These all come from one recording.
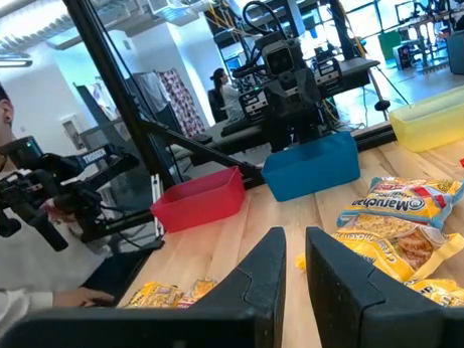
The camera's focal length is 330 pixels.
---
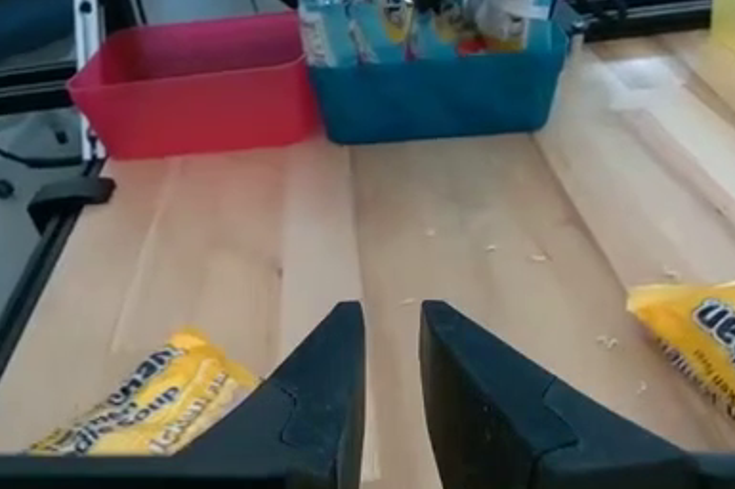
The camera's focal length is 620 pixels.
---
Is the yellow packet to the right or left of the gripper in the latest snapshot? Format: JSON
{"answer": "left"}
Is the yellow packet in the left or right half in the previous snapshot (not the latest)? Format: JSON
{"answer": "right"}
